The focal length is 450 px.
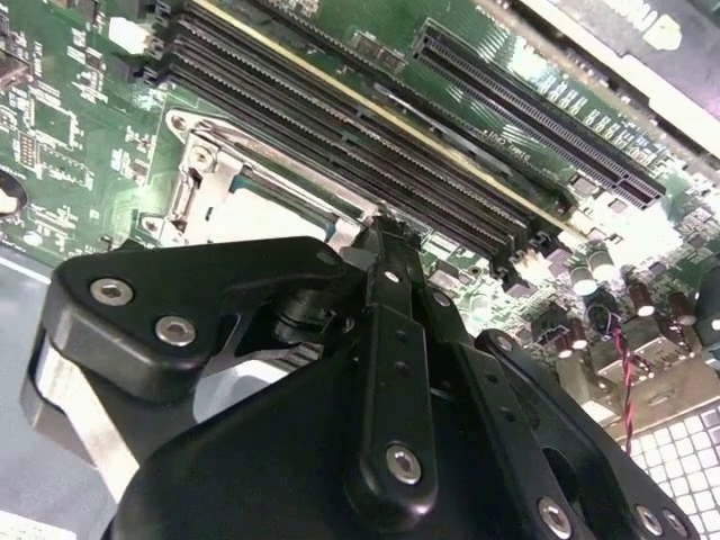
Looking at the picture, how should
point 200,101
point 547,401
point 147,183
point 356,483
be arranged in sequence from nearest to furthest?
point 356,483 < point 547,401 < point 200,101 < point 147,183

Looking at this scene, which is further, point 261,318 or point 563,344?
point 563,344

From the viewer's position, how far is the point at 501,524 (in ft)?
0.213

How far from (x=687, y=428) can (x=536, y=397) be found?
0.103m

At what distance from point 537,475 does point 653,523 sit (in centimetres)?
2.5

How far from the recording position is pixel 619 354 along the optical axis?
18.1cm

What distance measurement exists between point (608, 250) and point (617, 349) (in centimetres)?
3.8

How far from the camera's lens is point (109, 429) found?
6.4 cm

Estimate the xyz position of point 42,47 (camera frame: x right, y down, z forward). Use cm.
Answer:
(-10.7, -7.5, 14.9)

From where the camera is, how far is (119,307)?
0.068m

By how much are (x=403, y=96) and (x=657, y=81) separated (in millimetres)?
84

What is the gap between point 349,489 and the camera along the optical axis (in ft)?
0.200

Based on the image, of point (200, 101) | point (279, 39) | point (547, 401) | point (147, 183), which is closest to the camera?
point (547, 401)

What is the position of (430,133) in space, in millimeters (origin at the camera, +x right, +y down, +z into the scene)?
(23, -43, 143)

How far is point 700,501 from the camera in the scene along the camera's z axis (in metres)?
0.148

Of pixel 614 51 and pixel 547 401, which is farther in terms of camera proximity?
pixel 547 401

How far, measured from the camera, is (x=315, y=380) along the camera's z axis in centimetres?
7.9

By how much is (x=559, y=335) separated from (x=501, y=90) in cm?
10.7

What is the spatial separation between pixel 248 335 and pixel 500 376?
5.6 cm

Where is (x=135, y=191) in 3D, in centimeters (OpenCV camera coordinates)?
(-9.2, -3.2, 18.4)

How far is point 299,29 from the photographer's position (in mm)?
131

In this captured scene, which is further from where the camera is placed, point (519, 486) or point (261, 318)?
point (261, 318)

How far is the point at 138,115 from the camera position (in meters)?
0.160
